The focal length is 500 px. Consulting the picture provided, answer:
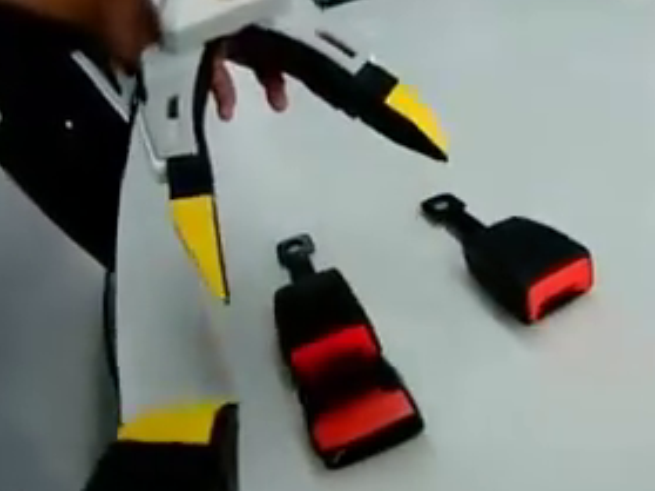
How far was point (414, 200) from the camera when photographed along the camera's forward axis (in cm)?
39.3

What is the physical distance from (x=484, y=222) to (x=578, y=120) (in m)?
0.194

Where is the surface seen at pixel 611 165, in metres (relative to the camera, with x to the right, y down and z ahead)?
(0.230, -0.064, 0.353)

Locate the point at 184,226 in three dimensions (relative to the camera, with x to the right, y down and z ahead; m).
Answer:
(-0.068, -0.007, 0.227)

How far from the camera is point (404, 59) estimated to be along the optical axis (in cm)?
77.2

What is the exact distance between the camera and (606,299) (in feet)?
0.799

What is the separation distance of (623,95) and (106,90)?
1.073 m

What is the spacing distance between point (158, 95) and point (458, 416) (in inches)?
8.32

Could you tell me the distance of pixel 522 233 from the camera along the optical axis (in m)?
0.269

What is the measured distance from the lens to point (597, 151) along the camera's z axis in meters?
0.378

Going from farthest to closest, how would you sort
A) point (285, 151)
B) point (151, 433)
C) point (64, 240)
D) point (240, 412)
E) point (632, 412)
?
point (285, 151), point (64, 240), point (240, 412), point (632, 412), point (151, 433)

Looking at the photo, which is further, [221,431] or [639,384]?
[639,384]

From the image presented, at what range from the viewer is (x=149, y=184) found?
59.9 cm

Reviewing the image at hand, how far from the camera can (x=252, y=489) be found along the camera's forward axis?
219 millimetres

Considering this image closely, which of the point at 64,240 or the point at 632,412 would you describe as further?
the point at 64,240

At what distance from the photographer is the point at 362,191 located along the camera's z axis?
1.406 feet

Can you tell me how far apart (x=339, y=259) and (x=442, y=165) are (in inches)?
5.67

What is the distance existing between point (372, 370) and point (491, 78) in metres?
0.500

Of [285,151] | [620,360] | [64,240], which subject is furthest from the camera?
[285,151]

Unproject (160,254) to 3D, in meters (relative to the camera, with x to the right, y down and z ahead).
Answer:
(-0.154, 0.011, 0.437)

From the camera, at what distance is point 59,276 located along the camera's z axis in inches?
14.37

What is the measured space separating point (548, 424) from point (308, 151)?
0.407m

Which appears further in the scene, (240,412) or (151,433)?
(240,412)
